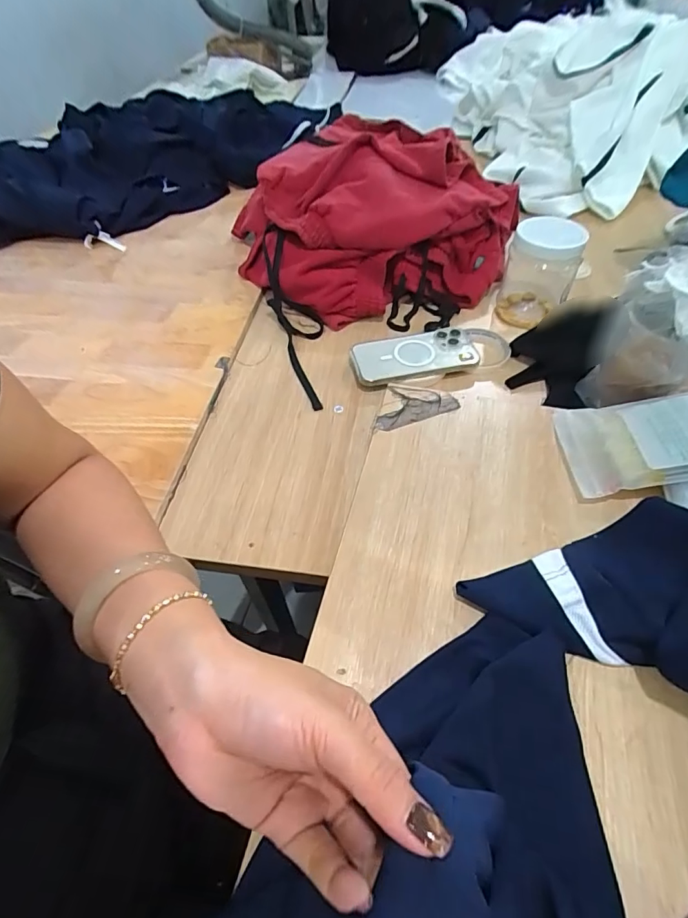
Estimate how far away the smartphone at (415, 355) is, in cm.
61.7
